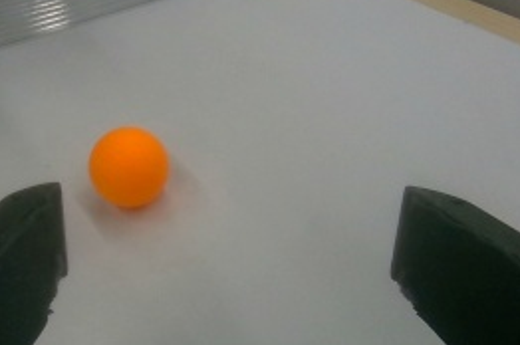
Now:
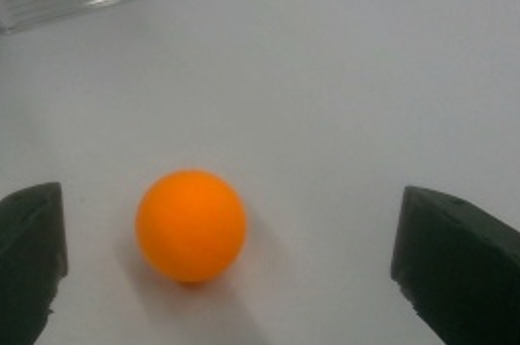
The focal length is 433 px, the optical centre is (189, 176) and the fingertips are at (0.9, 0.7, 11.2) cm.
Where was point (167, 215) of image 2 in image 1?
[111, 157]
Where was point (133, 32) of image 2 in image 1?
[82, 48]
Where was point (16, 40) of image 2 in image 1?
out of view
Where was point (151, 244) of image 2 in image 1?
[99, 179]
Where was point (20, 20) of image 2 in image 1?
out of view
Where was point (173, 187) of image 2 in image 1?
[115, 138]
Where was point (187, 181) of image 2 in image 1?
[126, 135]
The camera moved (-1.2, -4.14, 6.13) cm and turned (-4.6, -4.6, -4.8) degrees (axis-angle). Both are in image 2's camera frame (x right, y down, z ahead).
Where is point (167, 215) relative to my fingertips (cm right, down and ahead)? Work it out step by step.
Match in image 1: (111, 157)
Lens distortion: small
Without the rotation = (111, 157) rotated by (4.6, 4.6, 4.8) degrees = (149, 117)
Disparity in y = 117 - 215 = -98 px
Pixels from centre = 117 - 176 = -59 px
Depth = (focal length * move down - pixels from centre * move ahead) / disparity = (433 * (-4.14) - (-59) * 6.13) / (-98) = (-1792.62 - (-361.67)) / (-98) = -1430.95 / (-98) = 14.6 cm
Right of the camera = (x - centre x) * depth / focal length = (167 - 189) * 14.6 / 433 = -0.7 cm
Down from the camera = (y - centre y) * depth / focal length = (215 - 176) * 14.6 / 433 = 1.3 cm
From the fingertips = (right, down, depth) - fingertips = (-0.7, 1.3, 14.6) - (0.9, 0.7, 11.2) = (-1.6, 0.6, 3.4) cm
Between the fingers? no
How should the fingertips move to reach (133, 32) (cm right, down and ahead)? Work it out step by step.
Match in image 1: (82, 48)
Lens distortion: small
Without the rotation = (82, 48) rotated by (4.6, 4.6, 4.8) degrees = (128, 4)
Disparity in y = 4 - 32 = -28 px
Pixels from centre = 4 - 176 = -172 px
Depth = (focal length * move down - pixels from centre * move ahead) / disparity = (433 * (-4.14) - (-172) * 6.13) / (-28) = (-1792.62 - (-1054.36)) / (-28) = -738.26 / (-28) = 26.4 cm
Right of the camera = (x - centre x) * depth / focal length = (133 - 189) * 26.4 / 433 = -3.4 cm
Down from the camera = (y - centre y) * depth / focal length = (32 - 176) * 26.4 / 433 = -8.8 cm
From the fingertips = (right, down, depth) - fingertips = (-3.4, -8.8, 26.4) - (0.9, 0.7, 11.2) = (-4.3, -9.5, 15.2) cm
Between the fingers? no
